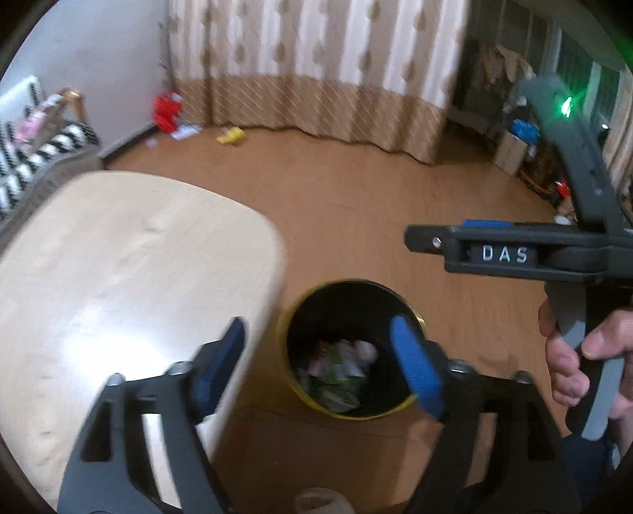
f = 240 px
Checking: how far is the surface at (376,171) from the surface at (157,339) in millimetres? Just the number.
1277
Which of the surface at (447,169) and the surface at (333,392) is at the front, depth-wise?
surface at (333,392)
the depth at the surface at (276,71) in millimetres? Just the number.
1197
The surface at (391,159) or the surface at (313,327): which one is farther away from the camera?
surface at (391,159)
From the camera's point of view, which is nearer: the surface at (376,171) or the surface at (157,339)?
surface at (157,339)
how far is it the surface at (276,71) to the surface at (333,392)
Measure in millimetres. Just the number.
1658
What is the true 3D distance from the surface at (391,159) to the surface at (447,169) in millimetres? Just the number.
426
